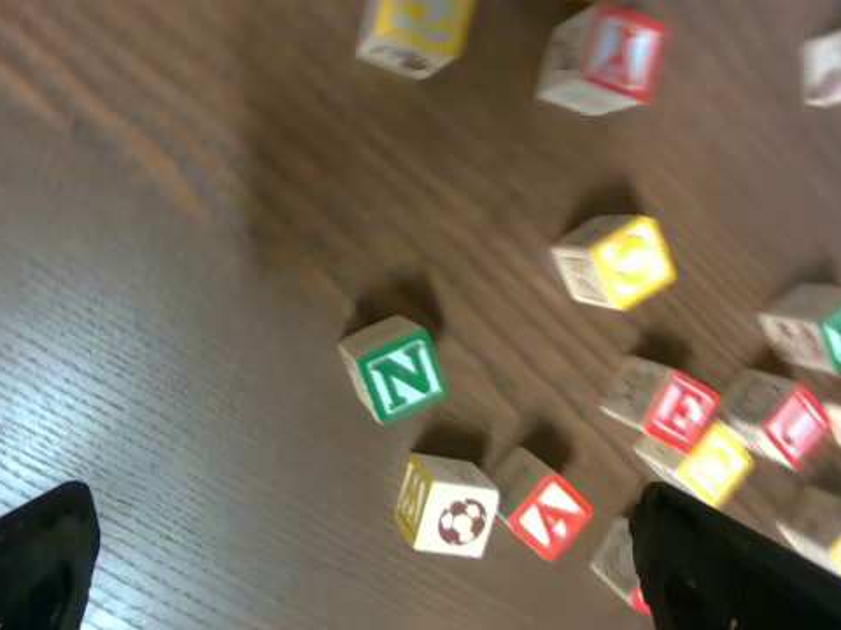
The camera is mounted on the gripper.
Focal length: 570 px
**In a left-to-right scan of the image, is the yellow-faced cube at x=614, y=263 met before or after the midpoint?**
after

**If someone blew on the yellow-faced cube at x=614, y=263 from the side facing away from the middle of the photo, which way would it drift in the image, right or left?**
left

